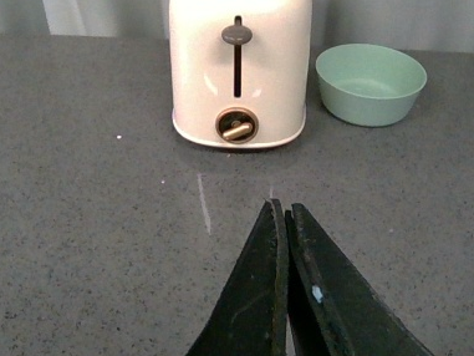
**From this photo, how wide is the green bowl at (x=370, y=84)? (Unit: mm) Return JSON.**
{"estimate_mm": 114}

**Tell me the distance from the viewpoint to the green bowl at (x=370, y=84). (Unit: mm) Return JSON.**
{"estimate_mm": 605}

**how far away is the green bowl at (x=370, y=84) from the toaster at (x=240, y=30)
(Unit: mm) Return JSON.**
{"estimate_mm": 266}

